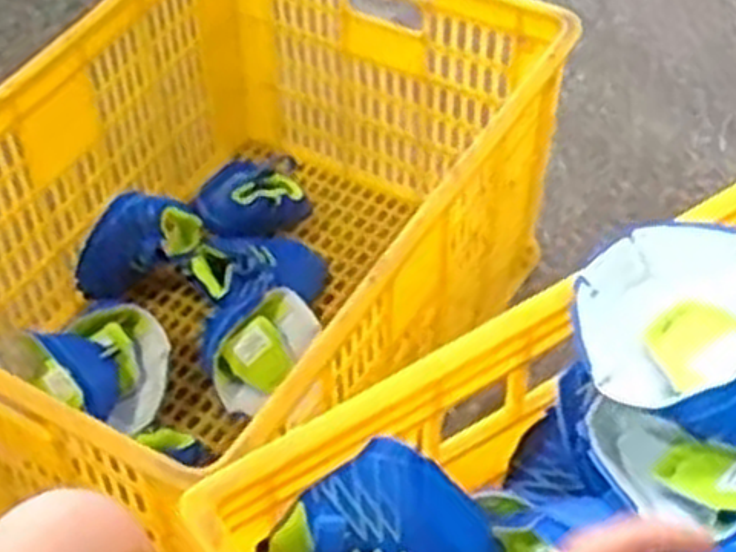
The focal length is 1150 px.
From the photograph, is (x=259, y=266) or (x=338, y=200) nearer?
(x=259, y=266)

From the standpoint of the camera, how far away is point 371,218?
4.426ft

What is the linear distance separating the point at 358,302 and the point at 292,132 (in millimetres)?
604

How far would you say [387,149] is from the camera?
4.366 feet

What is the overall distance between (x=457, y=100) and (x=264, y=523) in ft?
2.272

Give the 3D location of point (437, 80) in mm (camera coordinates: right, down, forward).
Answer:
(71, -201, 1211)

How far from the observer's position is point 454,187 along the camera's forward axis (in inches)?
36.70

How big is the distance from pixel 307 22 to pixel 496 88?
21.8cm

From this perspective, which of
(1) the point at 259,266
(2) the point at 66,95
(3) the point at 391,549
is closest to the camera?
(3) the point at 391,549

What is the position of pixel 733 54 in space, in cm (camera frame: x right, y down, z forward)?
(46.7, -28.2, 152.7)

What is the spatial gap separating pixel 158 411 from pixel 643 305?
588 mm

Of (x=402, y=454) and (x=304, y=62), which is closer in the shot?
(x=402, y=454)

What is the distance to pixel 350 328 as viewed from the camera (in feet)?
2.712

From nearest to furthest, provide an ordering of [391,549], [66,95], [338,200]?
[391,549] < [66,95] < [338,200]

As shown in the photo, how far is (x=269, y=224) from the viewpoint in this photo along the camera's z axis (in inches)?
50.52

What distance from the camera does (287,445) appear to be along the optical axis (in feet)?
2.047

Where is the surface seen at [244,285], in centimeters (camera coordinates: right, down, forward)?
(-13.0, 1.1, 119.9)

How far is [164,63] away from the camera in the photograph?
3.995ft

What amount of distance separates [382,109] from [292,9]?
0.147m

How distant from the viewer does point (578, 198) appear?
4.401ft

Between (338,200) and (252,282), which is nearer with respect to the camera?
(252,282)

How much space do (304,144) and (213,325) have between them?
1.107ft

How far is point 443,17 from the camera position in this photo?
115.8 cm
